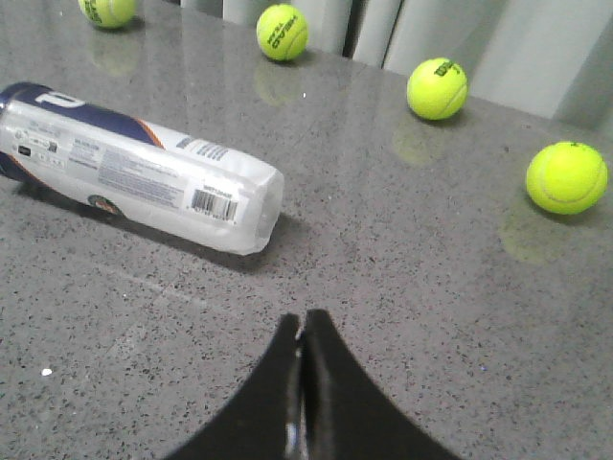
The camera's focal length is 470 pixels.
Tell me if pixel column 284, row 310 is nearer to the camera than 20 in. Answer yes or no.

Yes

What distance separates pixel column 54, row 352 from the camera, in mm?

285

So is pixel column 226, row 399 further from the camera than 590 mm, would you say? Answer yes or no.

No

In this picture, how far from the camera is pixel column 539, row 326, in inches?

13.7

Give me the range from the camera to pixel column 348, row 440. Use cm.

6.4

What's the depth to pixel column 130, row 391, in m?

0.273

